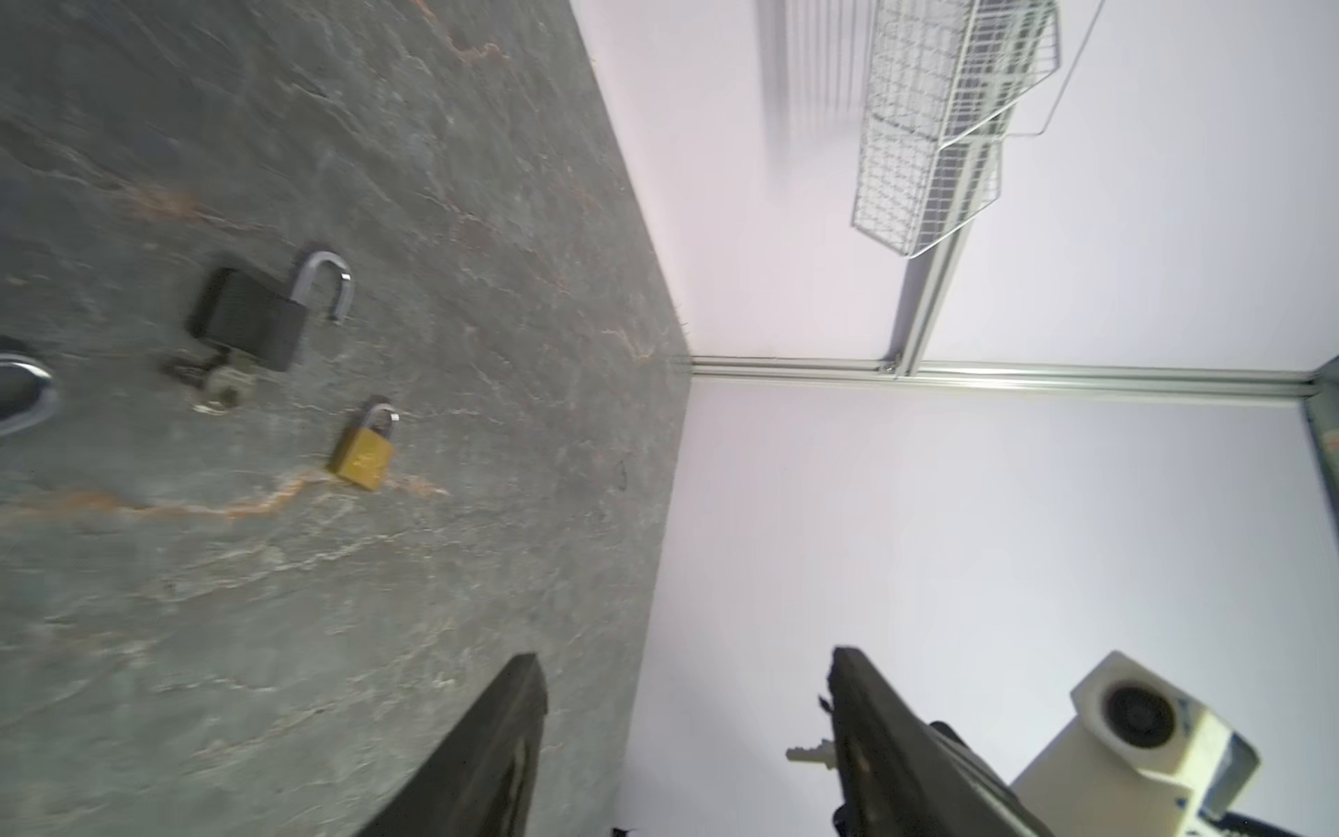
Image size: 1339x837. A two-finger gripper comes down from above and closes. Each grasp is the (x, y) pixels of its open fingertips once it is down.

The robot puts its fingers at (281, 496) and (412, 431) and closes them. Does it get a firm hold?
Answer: Yes

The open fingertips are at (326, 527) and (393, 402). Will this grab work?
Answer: Yes

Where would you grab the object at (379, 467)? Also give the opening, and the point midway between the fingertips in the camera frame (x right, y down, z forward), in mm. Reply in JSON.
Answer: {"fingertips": [[321, 437], [391, 477]], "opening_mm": 46, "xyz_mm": [-165, 23, 244]}

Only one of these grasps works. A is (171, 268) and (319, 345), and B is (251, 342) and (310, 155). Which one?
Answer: A

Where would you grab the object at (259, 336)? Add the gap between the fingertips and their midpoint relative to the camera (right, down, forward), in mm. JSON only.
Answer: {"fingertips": [[162, 301], [308, 365]], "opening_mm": 54, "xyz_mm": [-177, -29, 192]}

